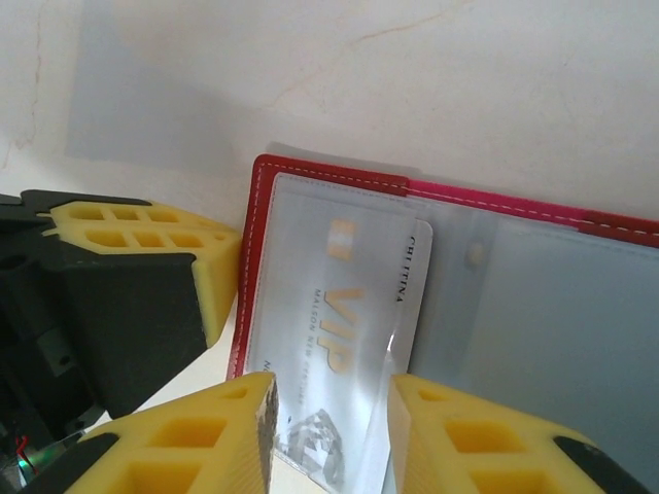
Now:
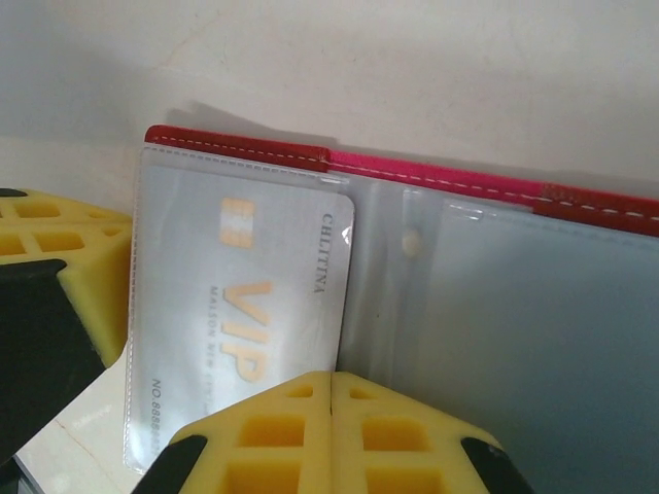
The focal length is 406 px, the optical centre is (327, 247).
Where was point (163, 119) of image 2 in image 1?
[265, 150]
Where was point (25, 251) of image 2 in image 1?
[164, 245]
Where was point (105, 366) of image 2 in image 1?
[207, 346]
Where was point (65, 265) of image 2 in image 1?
[195, 258]
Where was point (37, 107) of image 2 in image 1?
[151, 136]
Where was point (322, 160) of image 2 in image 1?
[408, 187]
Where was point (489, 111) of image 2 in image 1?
[543, 153]
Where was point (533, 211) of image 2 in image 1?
[578, 231]
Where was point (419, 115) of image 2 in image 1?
[486, 154]
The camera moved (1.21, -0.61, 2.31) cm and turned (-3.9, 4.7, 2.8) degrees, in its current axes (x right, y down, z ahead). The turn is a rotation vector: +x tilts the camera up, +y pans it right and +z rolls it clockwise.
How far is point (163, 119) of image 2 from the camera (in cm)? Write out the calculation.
Same point in image 1: (265, 150)
Lens distortion: small
With the camera's turn undone = (265, 150) rotated by (3.9, -4.7, -2.8) degrees = (223, 122)
Shift in x = 223 − 163 = 60 px
Pixels from centre = 223 − 327 = -104 px
Depth = (focal length × move right − pixels from centre × move ahead) / shift = (406 × 1.21 − (-104) × 2.31) / 60 = (491.26 − (-240.24)) / 60 = 731.5 / 60 = 12.2 cm
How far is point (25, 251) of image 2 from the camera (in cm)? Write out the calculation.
Same point in image 1: (164, 245)
Lens distortion: small
With the camera's turn undone = (164, 245) rotated by (3.9, -4.7, -2.8) degrees = (123, 226)
Shift in x = 123 − 25 = 98 px
Pixels from centre = 123 − 327 = -204 px
Depth = (focal length × move right − pixels from centre × move ahead) / shift = (406 × 1.21 − (-204) × 2.31) / 98 = (491.26 − (-471.24)) / 98 = 962.5 / 98 = 9.8 cm
